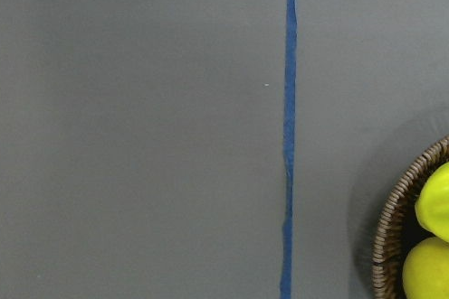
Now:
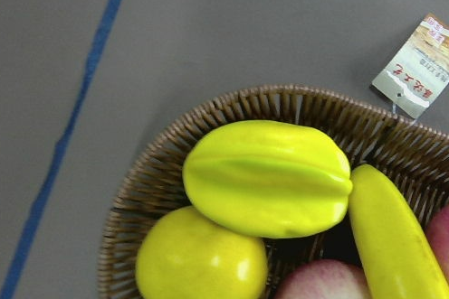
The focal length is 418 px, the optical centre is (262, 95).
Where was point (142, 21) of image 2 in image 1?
[317, 105]
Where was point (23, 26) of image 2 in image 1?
[222, 140]
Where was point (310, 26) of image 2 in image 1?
[446, 70]
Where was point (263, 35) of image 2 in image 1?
[414, 88]
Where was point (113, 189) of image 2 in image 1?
[340, 248]
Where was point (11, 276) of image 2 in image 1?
out of view
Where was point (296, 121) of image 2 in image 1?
out of view
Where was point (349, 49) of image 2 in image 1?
out of view
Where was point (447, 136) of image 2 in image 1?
out of view
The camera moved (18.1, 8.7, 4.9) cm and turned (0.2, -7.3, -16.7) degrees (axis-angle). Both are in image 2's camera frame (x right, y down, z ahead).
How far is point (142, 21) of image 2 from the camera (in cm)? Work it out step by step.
Same point in image 1: (317, 105)
Lens distortion: small
Corrected for the turn = (317, 105) rotated by (-0.2, 7.3, 16.7) degrees = (366, 130)
Shift in x = 366 - 142 = 224 px
Pixels from centre = 366 - 262 = 104 px
Depth = (focal length · move right - pixels from centre · move ahead) / shift = (418 · 18.1 - 104 · 4.9) / 224 = (7565.8 - 509.6) / 224 = 7056.2 / 224 = 31.5 cm
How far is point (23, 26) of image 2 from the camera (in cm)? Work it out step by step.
Same point in image 1: (222, 140)
Lens distortion: small
Corrected for the turn = (222, 140) rotated by (-0.2, 7.3, 16.7) degrees = (263, 136)
Shift in x = 263 - 23 = 240 px
Pixels from centre = 263 - 262 = 1 px
Depth = (focal length · move right - pixels from centre · move ahead) / shift = (418 · 18.1 - 1 · 4.9) / 240 = (7565.8 - 4.9) / 240 = 7560.9 / 240 = 31.5 cm
